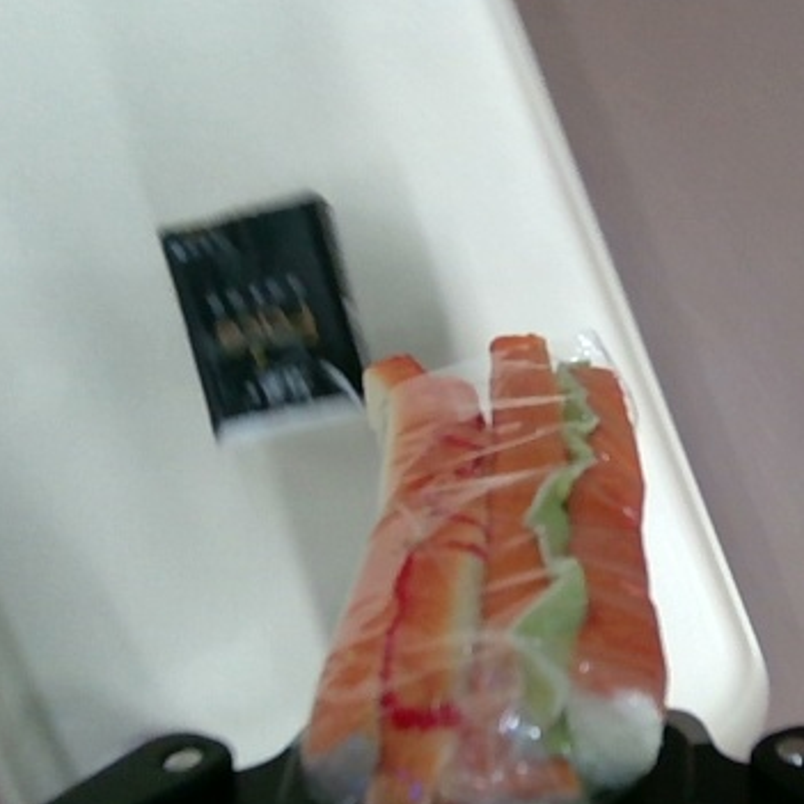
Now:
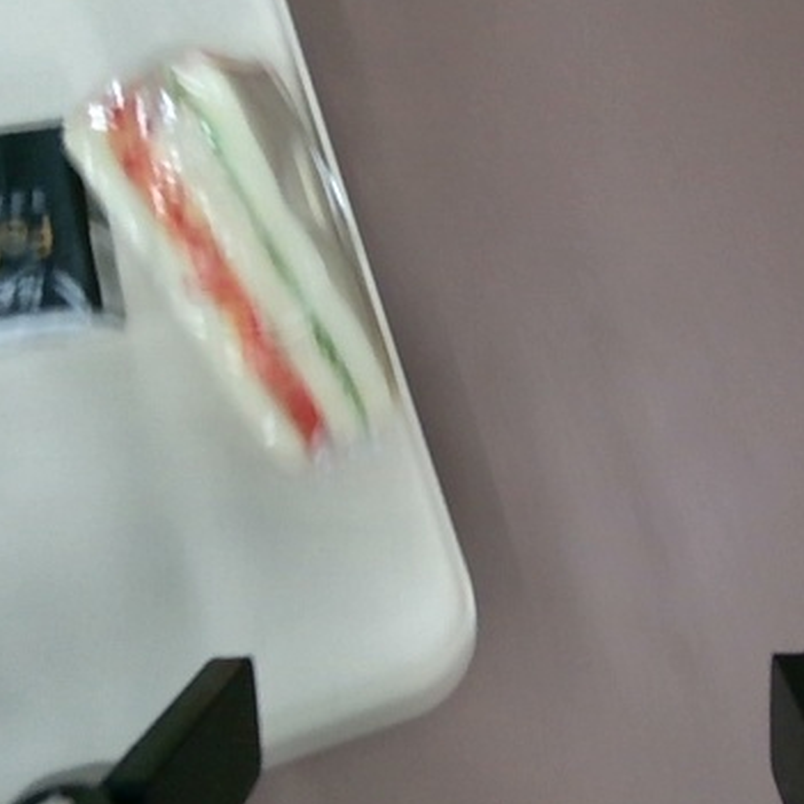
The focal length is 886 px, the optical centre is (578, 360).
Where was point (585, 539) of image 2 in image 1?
out of view
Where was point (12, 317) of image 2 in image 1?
[281, 408]
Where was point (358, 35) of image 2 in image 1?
[594, 68]
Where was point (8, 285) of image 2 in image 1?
[274, 378]
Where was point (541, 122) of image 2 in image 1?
[794, 150]
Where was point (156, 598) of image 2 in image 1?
hidden
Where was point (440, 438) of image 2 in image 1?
[708, 494]
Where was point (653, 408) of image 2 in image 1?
out of view
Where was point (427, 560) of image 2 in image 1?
[705, 620]
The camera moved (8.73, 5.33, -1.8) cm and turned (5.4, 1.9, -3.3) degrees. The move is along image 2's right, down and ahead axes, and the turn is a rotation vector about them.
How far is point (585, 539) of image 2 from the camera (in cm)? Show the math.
Same point in image 1: out of view, so can't triangulate
Estimated depth ≈ 34.8 cm
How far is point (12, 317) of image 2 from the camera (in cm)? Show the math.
Same point in image 1: (281, 408)
Lens distortion: small
Without the rotation = (281, 408) rotated by (-5.4, -1.9, 3.3) degrees = (240, 475)
Shift in x = 240 − 12 = 228 px
Pixels from centre = 240 − 578 = -338 px
Depth = (focal length × move right − pixels from centre × move ahead) ÷ shift = (886 × 8.73 − (-338) × (-1.8)) ÷ 228 = (7734.78 − 608.4) ÷ 228 = 7126.38 ÷ 228 = 31.3 cm
